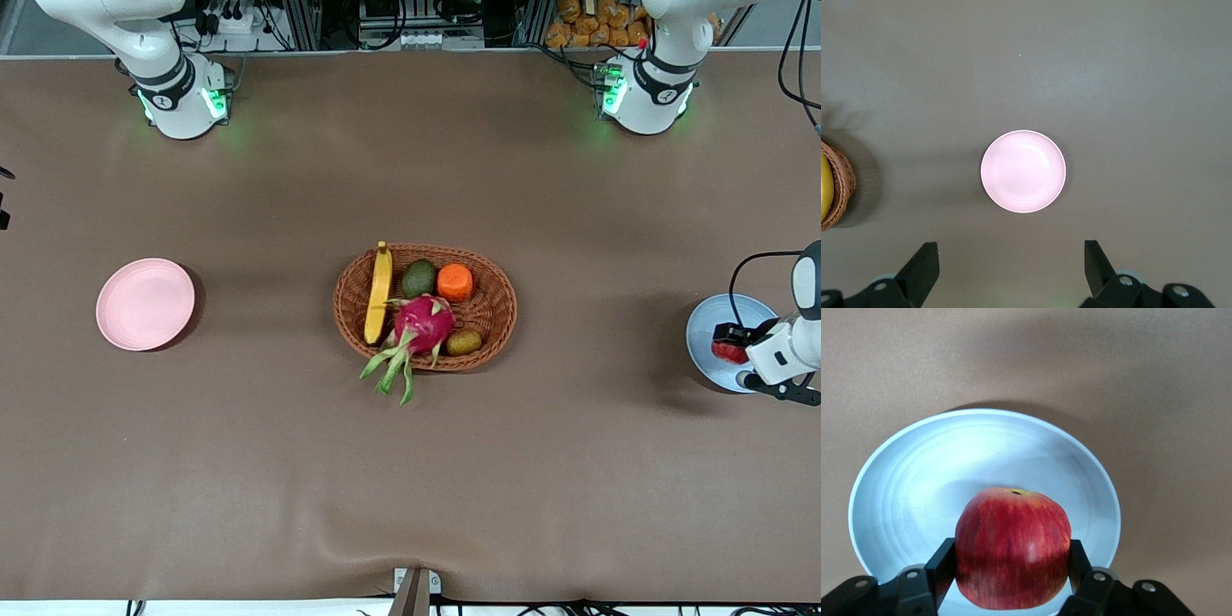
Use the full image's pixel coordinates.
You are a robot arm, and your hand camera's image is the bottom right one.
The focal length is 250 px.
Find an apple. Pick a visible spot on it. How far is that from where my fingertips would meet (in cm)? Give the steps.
Where the fingertips would meet: pixel (1013, 559), depth ≈ 16.4 cm
Apple: pixel (1013, 548), depth ≈ 12.3 cm
Forward = object depth - fingertip depth = 12.3 - 16.4 = -4.1 cm
Right of the fingertips ≈ 0.3 cm
Down from the fingertips ≈ -2.1 cm
Distance = sqrt(forward^2 + right^2 + down^2) = sqrt((-4.1)^2 + 0.3^2 + (-2.1)^2) = 4.6 cm
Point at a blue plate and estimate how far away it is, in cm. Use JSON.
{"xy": [917, 487], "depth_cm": 18.6}
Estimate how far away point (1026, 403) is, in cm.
17.3
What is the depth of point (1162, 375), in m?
0.17
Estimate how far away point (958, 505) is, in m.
0.20
